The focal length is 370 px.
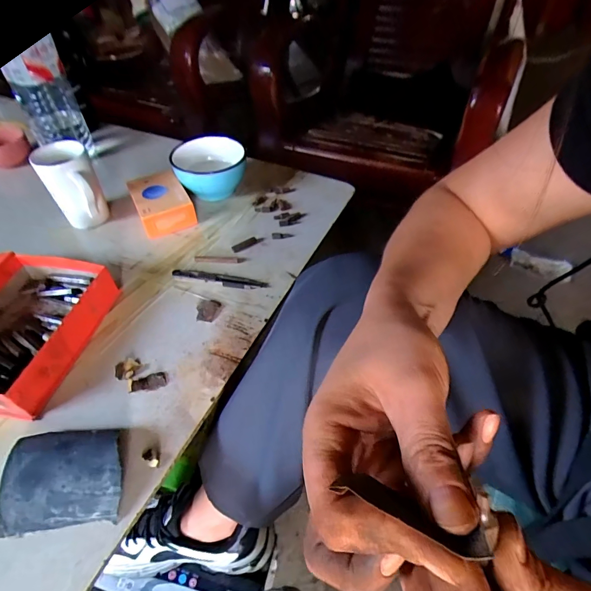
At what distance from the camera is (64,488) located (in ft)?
1.200

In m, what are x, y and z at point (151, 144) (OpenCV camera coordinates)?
(-0.337, -0.353, 0.868)

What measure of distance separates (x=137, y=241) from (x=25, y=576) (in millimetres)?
466

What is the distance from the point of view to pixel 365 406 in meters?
0.169

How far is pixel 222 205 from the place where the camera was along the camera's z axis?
2.376ft

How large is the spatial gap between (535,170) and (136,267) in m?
0.549

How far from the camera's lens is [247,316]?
0.535 m

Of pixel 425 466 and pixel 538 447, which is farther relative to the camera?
pixel 538 447

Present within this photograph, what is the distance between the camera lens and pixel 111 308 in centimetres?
53.7

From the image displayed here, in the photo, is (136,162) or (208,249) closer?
(208,249)

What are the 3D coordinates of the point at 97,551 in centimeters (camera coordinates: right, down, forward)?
(-18.5, 24.0, 34.8)

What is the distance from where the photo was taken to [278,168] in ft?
2.681

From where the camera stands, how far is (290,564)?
0.700 meters

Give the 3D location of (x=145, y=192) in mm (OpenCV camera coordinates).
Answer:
(-268, -183, 664)

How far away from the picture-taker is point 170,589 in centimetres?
53.1

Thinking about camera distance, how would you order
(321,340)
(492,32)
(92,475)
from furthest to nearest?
(492,32) → (92,475) → (321,340)

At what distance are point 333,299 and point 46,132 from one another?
2.827 ft

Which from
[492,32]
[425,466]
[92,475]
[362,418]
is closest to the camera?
[425,466]

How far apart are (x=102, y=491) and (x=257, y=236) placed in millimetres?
428

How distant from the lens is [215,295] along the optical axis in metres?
0.558

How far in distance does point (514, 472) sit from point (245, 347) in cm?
33.6

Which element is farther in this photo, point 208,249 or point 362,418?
point 208,249

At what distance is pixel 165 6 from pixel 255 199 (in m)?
1.785
